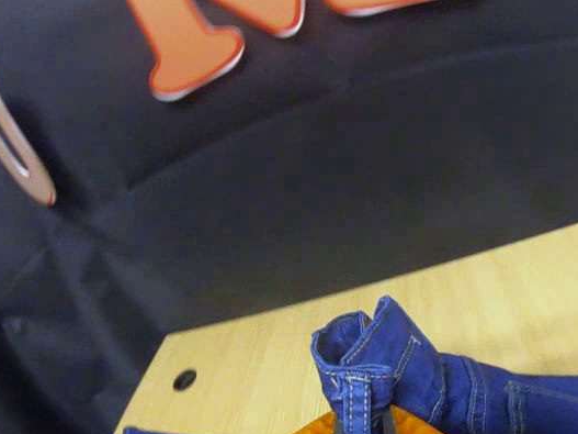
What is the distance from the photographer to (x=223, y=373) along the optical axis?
1.357 ft

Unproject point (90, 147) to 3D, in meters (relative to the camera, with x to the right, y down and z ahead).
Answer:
(-0.314, -0.131, 0.479)

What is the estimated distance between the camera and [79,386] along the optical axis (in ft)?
2.672

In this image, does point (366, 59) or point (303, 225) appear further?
point (303, 225)

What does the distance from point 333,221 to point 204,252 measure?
22.5 cm

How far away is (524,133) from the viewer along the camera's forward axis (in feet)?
1.214

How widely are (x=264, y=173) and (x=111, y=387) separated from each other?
892 millimetres

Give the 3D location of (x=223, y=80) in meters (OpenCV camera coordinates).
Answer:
(-0.087, -0.191, 0.402)

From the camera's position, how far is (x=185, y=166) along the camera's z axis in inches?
18.91

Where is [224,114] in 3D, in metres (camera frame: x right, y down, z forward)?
(-0.086, -0.147, 0.428)

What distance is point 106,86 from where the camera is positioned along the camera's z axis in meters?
0.421

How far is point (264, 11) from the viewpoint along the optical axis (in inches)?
13.51

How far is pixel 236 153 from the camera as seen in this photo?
1.504 feet

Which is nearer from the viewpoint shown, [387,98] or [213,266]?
[387,98]

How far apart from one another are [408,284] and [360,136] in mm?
218

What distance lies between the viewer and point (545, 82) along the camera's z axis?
32.2 cm

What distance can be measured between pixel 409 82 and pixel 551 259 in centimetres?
28.7

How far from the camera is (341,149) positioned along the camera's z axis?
43.4 centimetres

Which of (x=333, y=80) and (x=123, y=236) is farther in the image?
(x=123, y=236)

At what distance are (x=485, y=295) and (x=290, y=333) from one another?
0.247 metres

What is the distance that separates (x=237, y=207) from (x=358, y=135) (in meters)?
0.205
